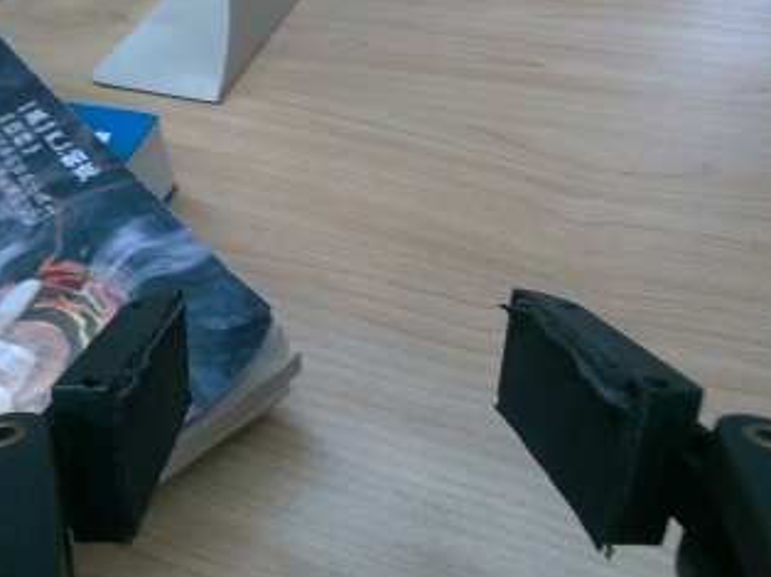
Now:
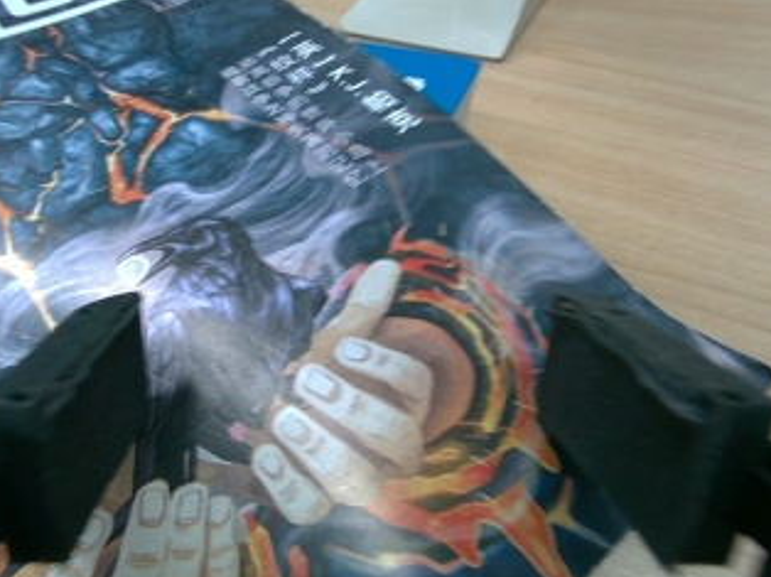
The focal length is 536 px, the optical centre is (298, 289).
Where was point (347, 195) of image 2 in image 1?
[22, 232]
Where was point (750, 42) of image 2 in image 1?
[394, 83]
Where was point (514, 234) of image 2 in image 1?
[141, 245]
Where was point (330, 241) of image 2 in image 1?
out of view
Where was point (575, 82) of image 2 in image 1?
[271, 118]
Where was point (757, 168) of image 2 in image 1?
[382, 179]
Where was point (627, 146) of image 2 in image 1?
[299, 168]
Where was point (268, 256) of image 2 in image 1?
out of view
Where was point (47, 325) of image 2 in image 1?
out of view
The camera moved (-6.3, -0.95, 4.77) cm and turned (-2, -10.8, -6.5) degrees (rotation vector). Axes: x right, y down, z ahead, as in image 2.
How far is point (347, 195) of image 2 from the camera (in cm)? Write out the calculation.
Match in image 1: (22, 232)
Lens distortion: small
Without the rotation = (22, 232) rotated by (2, 10.8, 6.5) degrees = (147, 194)
Shift in x = 147 − 347 = -200 px
Pixels from centre = 147 − 298 = -151 px
Depth = (focal length × move right − pixels from centre × move ahead) ÷ shift = (536 × (-6.3) − (-151) × 4.77) ÷ (-200) = (-3376.8 − (-720.27)) ÷ (-200) = -2656.53 ÷ (-200) = 13.3 cm
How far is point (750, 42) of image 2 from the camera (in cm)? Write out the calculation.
Match in image 1: (394, 83)
Lens distortion: small
Without the rotation = (394, 83) rotated by (2, 10.8, 6.5) degrees = (532, 67)
Shift in x = 532 − 750 = -218 px
Pixels from centre = 532 − 298 = 234 px
Depth = (focal length × move right − pixels from centre × move ahead) ÷ shift = (536 × (-6.3) − 234 × 4.77) ÷ (-218) = (-3376.8 − 1116.18) ÷ (-218) = -4492.98 ÷ (-218) = 20.6 cm
